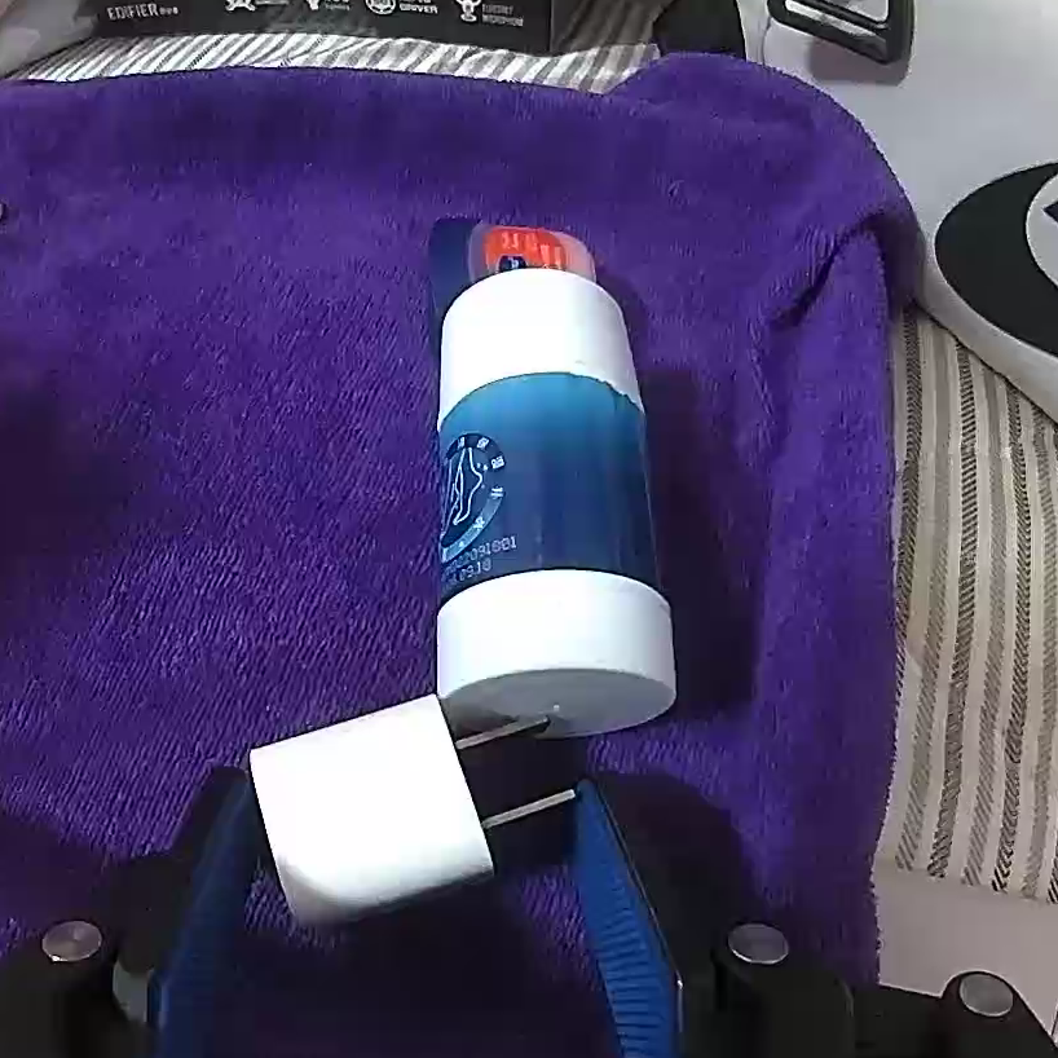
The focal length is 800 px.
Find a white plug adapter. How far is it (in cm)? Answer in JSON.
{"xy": [375, 821], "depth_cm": 10.3}
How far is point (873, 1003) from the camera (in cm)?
6.6
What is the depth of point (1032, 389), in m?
0.150
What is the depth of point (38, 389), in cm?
17.7
